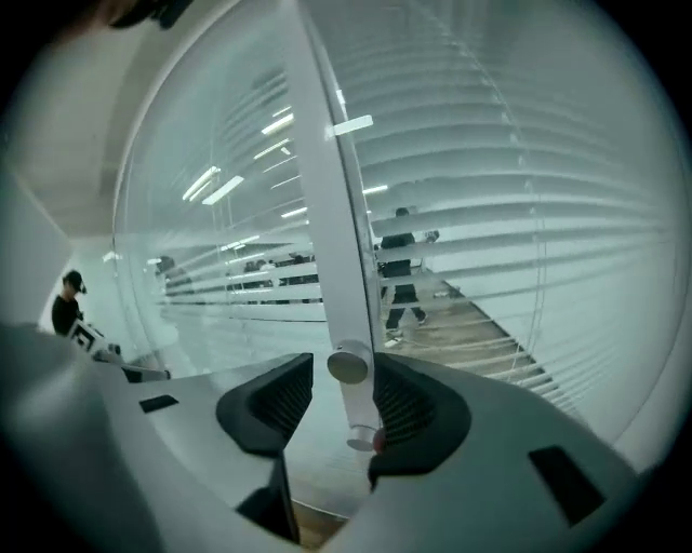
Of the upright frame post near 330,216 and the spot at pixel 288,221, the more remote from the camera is the spot at pixel 288,221.
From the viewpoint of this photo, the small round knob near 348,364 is 4.0 in away.
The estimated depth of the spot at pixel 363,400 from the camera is 4.3 in.
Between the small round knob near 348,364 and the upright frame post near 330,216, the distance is 3.9 in.
